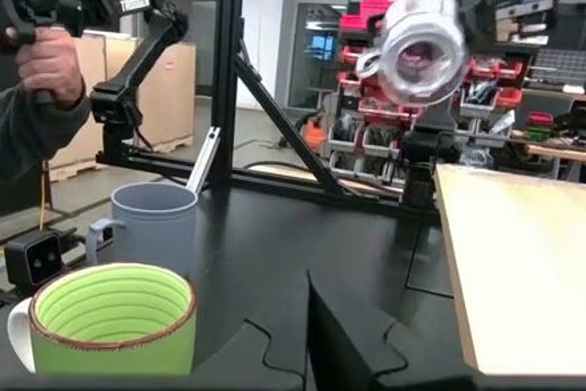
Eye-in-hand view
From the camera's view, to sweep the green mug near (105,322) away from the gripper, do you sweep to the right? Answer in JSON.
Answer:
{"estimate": "no"}
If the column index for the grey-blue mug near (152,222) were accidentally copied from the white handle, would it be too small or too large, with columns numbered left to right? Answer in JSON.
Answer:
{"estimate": "too small"}
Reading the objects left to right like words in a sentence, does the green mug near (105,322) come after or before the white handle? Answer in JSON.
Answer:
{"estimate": "after"}
